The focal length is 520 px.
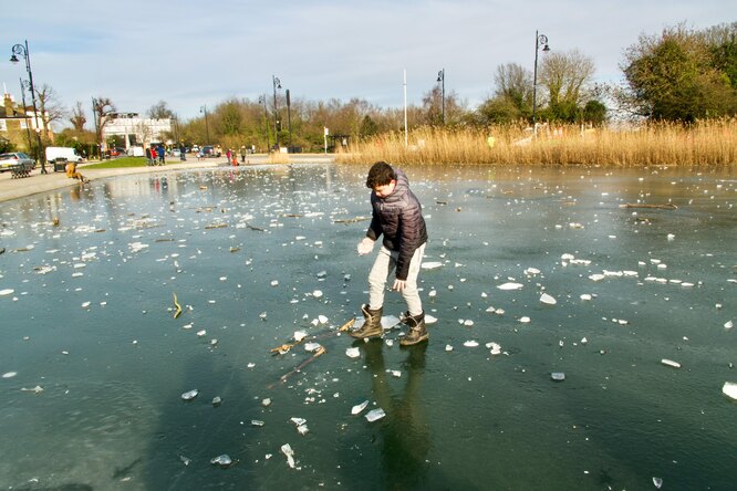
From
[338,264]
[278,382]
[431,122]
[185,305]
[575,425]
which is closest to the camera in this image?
[575,425]

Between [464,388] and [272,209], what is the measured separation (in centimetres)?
955

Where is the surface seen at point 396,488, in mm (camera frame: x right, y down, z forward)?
(134, 1157, 2467)

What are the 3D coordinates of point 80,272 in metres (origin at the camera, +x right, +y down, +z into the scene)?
(-3.71, 0.35, 6.67)

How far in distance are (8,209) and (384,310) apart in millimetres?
13831

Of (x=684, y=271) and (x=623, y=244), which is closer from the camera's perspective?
(x=684, y=271)

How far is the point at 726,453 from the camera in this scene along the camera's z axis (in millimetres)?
2643

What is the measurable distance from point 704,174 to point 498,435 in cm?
1850

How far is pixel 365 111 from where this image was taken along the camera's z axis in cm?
7812

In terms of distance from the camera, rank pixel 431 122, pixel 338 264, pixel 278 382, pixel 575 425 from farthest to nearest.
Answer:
pixel 431 122, pixel 338 264, pixel 278 382, pixel 575 425

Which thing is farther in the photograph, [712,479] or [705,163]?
[705,163]

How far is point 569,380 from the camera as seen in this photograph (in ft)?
11.3

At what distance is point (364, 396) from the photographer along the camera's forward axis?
3.34m

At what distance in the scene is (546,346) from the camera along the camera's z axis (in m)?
3.97

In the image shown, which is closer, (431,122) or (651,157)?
(651,157)

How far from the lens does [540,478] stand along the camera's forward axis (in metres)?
2.52

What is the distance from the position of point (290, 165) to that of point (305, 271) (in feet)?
104

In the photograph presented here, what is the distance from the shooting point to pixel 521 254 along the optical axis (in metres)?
6.95

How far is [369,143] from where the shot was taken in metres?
34.4

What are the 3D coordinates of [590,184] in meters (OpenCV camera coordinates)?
(6.64, -1.84, 15.50)

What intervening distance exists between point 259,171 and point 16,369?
26489 millimetres

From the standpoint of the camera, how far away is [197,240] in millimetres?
8586

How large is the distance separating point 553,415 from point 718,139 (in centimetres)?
2188
